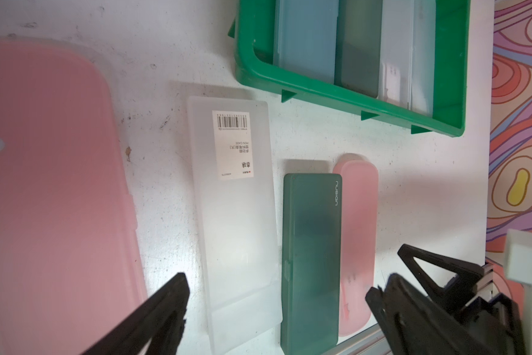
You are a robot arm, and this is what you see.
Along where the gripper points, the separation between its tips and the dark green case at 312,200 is 125 mm.
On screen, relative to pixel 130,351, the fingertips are higher.
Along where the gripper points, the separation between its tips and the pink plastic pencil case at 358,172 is 177 mm.
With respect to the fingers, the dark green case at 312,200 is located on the right.
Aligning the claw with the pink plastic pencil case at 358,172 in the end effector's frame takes 97 mm to the right and 36 mm down.
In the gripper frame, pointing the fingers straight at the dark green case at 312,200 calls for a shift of 30 mm to the right and 41 mm down.
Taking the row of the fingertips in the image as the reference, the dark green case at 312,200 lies above it.
